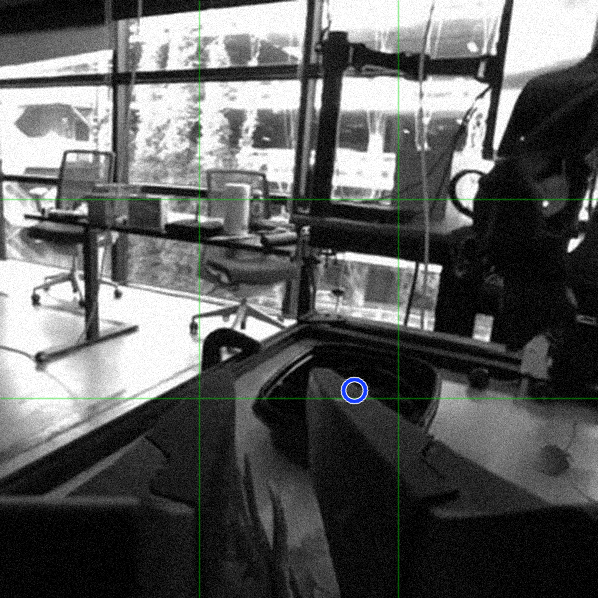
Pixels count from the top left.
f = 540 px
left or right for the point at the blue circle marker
Right.
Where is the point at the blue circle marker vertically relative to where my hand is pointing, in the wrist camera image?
Up 0.010 metres.
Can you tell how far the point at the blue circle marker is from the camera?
0.092 metres.
